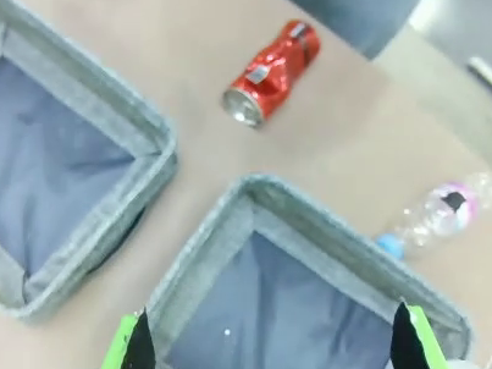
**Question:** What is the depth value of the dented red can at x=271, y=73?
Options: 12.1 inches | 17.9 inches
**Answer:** 17.9 inches

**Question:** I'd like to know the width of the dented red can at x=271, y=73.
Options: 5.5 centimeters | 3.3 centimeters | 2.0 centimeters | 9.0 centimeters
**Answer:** 5.5 centimeters

